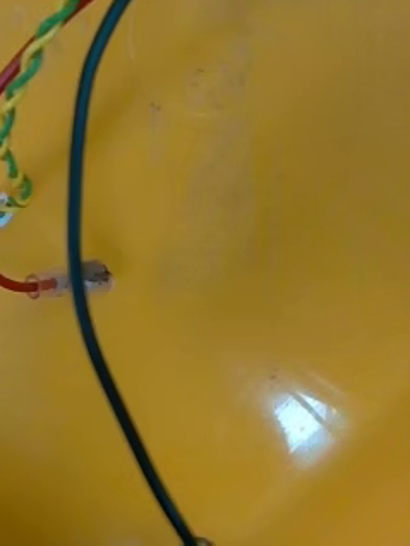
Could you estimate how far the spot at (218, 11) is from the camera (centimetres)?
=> Roughly 13.2 centimetres
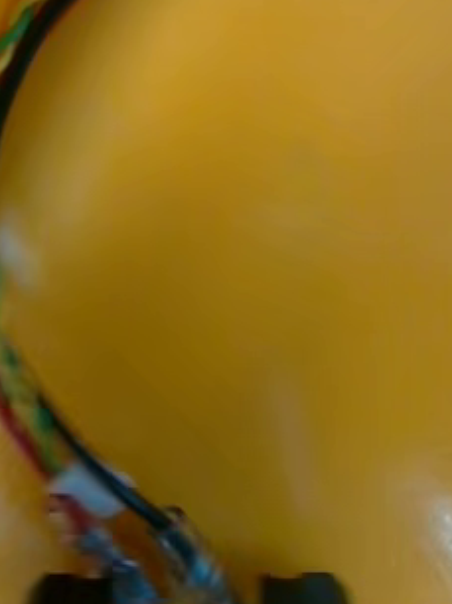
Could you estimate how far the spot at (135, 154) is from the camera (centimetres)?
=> Roughly 8.7 centimetres
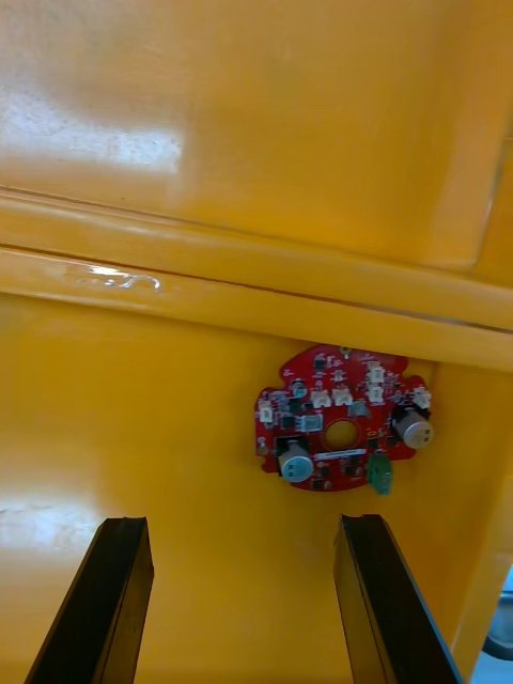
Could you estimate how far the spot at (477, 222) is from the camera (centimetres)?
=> Roughly 21.3 centimetres
